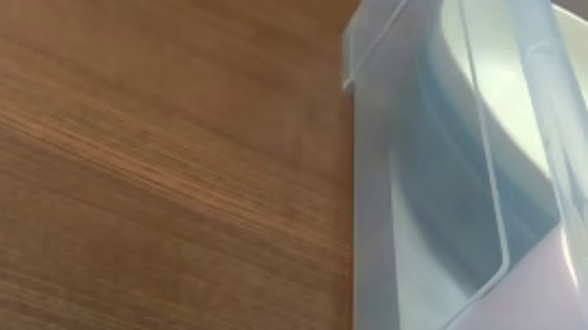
The spot at pixel (160, 167) has a depth from the camera of 29.7 centimetres.
Depth comparison of the spot at pixel (178, 285) and the spot at pixel (267, 60): the farther is the spot at pixel (267, 60).
Along the camera's viewing axis, the spot at pixel (425, 116) is 31.5 centimetres out.
Of the spot at pixel (355, 64) and the spot at pixel (283, 175), the one sitting further away is the spot at pixel (355, 64).
Relative to the camera, the spot at pixel (232, 27) sits at a depth of 39.1 centimetres.
